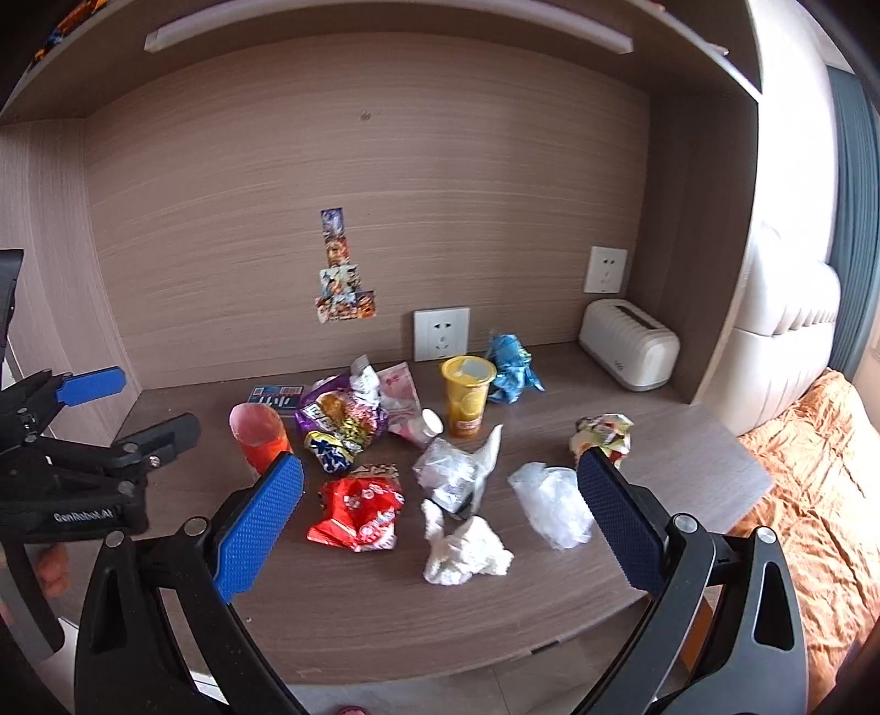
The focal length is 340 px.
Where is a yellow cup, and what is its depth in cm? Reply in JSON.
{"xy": [468, 375], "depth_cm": 35.2}
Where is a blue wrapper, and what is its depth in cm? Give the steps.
Position in the image: (511, 358)
Edge pixels: (494, 336), (518, 398)
Apparent span = √((518 - 494)² + (398 - 336)²) = 66 px
Physical span ≈ 8.5 cm
Depth = focal length × physical span / apparent span = 340 × 8.5 / 66 = 43.8 cm
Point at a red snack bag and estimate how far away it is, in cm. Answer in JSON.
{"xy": [362, 502], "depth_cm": 25.3}
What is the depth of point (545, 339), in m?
0.583
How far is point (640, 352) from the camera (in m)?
0.437
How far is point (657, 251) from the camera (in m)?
0.472
